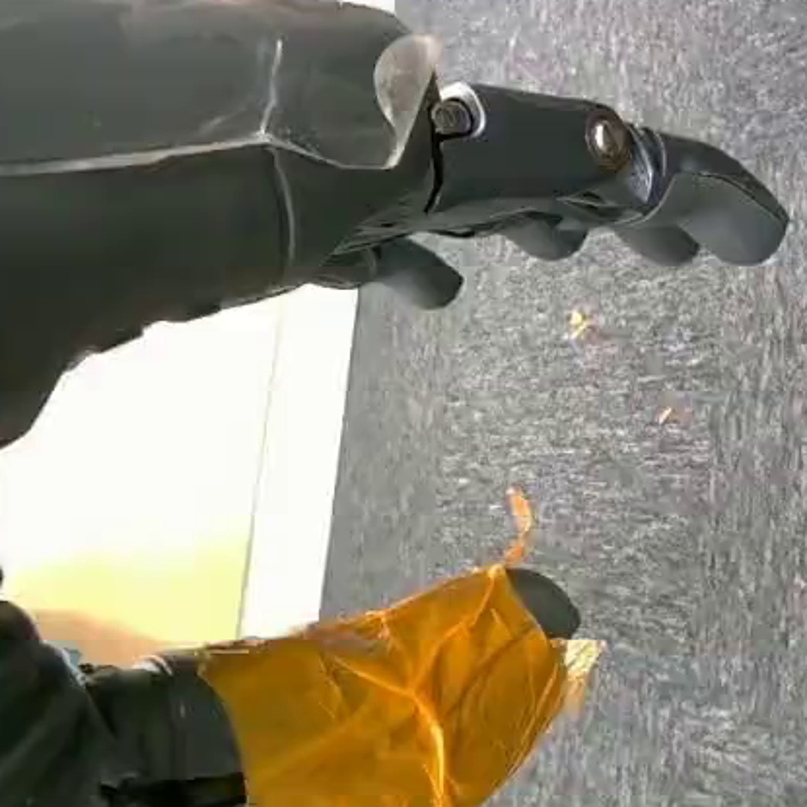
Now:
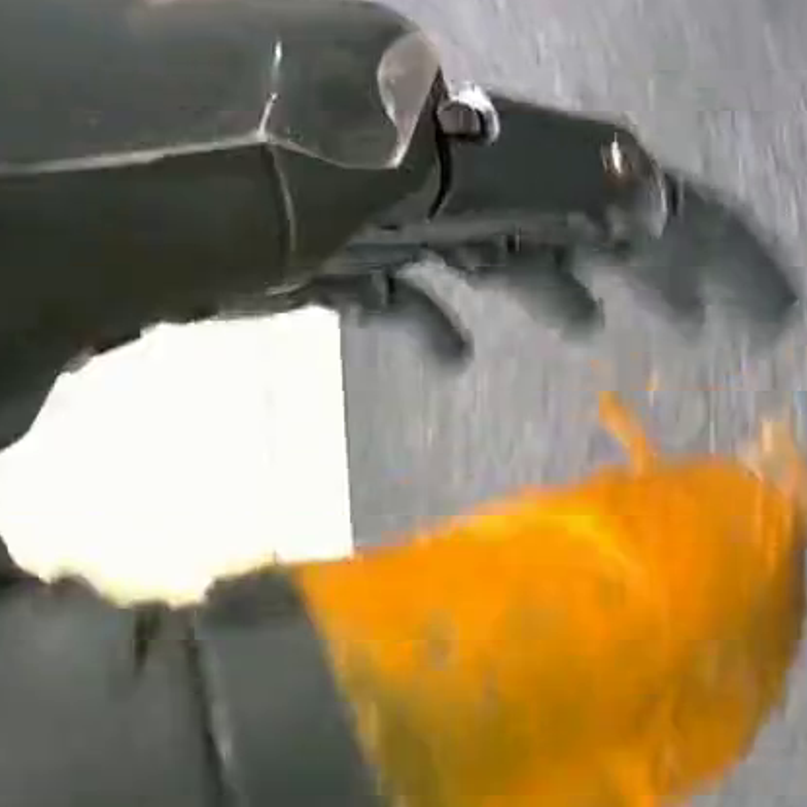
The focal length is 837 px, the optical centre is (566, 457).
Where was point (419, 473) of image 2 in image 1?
[412, 449]
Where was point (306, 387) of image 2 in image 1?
[313, 342]
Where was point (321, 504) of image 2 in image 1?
[309, 461]
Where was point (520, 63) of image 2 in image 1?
[583, 57]
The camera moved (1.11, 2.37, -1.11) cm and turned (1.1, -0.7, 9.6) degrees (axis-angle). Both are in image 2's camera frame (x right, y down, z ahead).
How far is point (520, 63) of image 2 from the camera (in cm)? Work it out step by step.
Same point in image 1: (583, 57)
Lens distortion: small
Without the rotation = (583, 57) rotated by (-1.1, 0.7, -9.6) degrees = (528, 78)
Shift in y = 78 - 63 = 15 px
Pixels from centre = 78 - 457 = -379 px
Depth = (focal length * move down - pixels from centre * move ahead) / shift = (837 * 2.37 - (-379) * (-1.11)) / 15 = (1983.69 - 420.69) / 15 = 1563 / 15 = 104.2 cm
